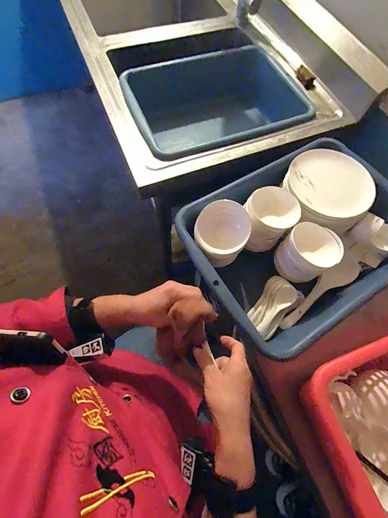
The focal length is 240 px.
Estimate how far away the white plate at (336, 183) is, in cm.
59.3
